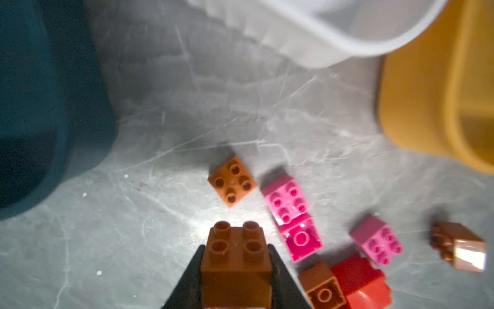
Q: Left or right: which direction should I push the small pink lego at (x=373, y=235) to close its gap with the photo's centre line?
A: left
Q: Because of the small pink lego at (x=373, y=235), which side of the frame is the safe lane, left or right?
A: left
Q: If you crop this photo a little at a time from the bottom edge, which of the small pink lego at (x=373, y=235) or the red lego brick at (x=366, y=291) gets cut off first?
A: the red lego brick
